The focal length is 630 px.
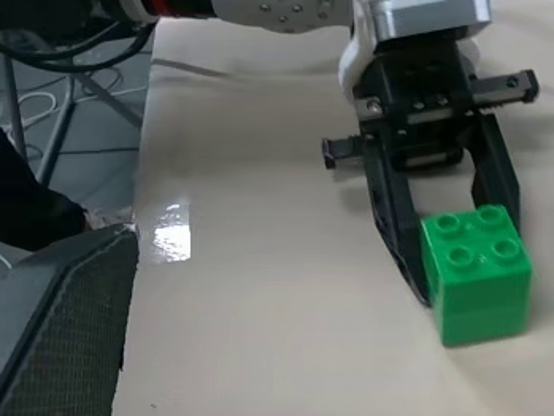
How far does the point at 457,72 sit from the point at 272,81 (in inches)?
5.05

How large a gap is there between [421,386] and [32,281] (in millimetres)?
175

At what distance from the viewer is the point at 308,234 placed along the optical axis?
0.275 meters

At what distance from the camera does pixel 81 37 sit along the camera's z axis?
14.00 inches

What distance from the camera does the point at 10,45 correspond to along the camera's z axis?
0.375m

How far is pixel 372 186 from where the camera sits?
27.2cm

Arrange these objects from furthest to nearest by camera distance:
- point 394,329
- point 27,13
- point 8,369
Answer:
point 27,13 → point 394,329 → point 8,369

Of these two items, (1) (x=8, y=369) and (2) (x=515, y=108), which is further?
(2) (x=515, y=108)

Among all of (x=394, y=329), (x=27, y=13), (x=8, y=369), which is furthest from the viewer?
(x=27, y=13)

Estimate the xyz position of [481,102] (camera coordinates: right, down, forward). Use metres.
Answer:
(0.089, -0.046, 0.269)

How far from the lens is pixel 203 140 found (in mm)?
331

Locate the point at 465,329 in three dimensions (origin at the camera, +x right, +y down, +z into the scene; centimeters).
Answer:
(6.8, 4.3, 22.5)

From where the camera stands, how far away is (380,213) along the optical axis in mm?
265

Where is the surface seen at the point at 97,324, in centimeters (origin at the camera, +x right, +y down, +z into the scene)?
(-2.3, 1.5, 8.2)

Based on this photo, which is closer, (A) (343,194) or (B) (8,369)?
(B) (8,369)

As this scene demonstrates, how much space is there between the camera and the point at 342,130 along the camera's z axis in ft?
1.044

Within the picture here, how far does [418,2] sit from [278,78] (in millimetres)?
143

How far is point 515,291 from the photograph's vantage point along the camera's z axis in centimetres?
21.5

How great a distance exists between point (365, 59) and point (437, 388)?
0.132 meters

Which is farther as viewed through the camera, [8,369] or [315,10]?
[315,10]

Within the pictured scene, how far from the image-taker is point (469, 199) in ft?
0.926

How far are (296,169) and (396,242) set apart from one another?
0.244 ft

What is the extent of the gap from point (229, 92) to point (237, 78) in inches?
0.54
